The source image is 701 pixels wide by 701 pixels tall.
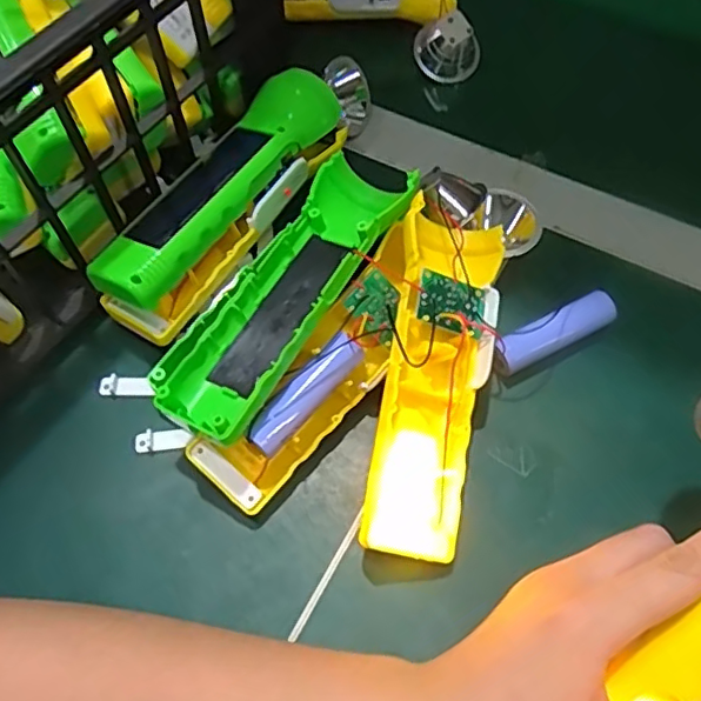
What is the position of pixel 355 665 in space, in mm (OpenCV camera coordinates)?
(2, 117, 248)

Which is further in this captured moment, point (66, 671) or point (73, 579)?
point (73, 579)

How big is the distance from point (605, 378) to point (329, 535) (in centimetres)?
15.8

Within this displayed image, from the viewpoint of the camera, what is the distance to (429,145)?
1.350ft

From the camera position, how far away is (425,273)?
0.991 feet

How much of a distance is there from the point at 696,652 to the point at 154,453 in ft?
0.767

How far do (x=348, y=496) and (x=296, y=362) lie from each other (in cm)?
6.7

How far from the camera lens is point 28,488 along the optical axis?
31.1 cm

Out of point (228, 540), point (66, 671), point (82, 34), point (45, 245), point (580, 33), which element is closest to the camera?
point (66, 671)

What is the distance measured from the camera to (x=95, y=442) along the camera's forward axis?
32.1 cm

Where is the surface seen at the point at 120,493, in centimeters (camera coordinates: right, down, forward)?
(-10.7, 6.6, 31.0)

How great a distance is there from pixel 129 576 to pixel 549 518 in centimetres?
18.6

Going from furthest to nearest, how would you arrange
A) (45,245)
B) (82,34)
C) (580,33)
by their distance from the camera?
(580,33), (45,245), (82,34)

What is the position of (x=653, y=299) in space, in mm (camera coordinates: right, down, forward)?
(164, -28, 363)

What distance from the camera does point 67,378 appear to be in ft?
1.108

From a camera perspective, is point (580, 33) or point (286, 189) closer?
point (286, 189)

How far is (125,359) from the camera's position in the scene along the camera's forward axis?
34.3cm

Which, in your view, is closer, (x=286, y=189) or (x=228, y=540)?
(x=228, y=540)

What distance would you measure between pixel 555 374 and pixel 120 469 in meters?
0.217

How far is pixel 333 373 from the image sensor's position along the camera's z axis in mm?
301

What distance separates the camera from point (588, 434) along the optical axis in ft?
1.049

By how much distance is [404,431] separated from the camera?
29.5 centimetres

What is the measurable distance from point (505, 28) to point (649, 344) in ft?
1.044
